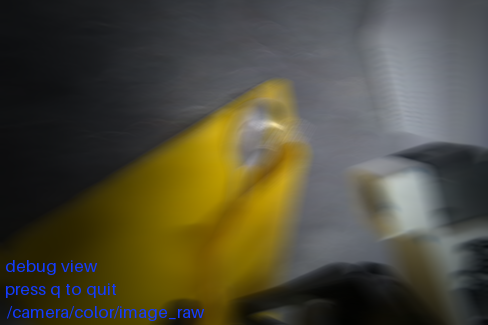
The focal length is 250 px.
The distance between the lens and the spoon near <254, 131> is 18 centimeters.
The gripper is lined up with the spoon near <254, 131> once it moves 1 centimeter right and 3 centimeters up.
